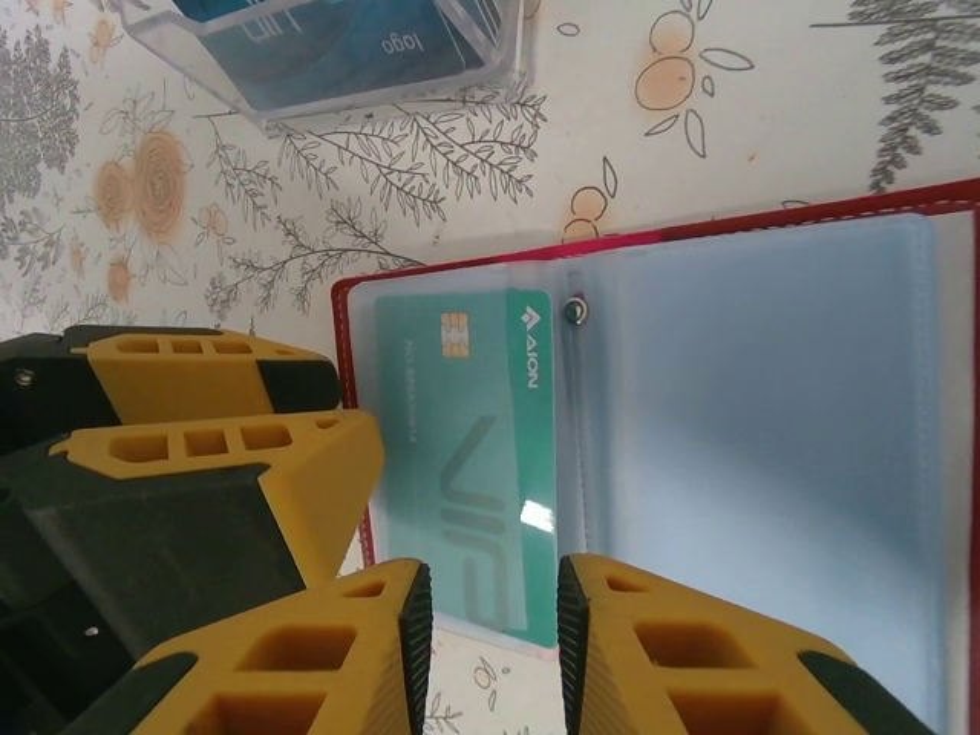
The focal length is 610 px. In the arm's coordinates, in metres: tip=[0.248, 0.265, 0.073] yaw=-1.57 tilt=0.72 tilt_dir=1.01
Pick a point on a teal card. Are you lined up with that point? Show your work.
Teal card: at (461, 460)
Going straight down, the gripper lands at: (639, 496)
Offset right in the picture ~ -0.046 m
Offset up in the picture ~ 0.004 m
Picture right, in the arm's axes = (cos(yaw), sin(yaw)) = (cos(-1.57), sin(-1.57)) = (0.001, -1.000)
Picture up, in the arm's axes = (-sin(yaw), cos(yaw)) = (1.000, 0.001)
Move = offset right * picture right + offset up * picture up = -0.046 * (0.001, -1.000) + 0.004 * (1.000, 0.001) = (0.004, 0.046) m
Target = tip + move = (0.248, 0.265) + (0.004, 0.046) = (0.252, 0.311) m
Distance to move = sqrt(0.004**2 + 0.046**2) = 0.046 m
Lined up (within 0.02 m)? 0.046 >= 0.02, so no
